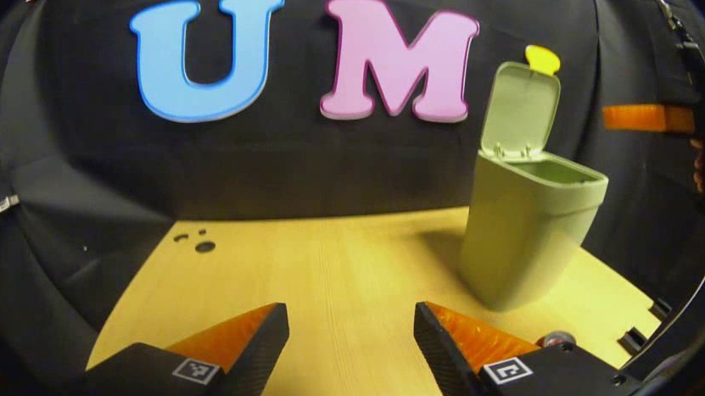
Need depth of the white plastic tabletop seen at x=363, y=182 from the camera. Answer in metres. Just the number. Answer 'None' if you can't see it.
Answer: None
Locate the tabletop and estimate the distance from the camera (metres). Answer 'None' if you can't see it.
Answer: x=347, y=272, 0.511 m
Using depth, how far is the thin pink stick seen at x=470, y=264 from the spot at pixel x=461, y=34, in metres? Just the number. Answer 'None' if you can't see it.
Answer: None
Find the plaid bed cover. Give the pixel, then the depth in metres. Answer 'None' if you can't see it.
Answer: None
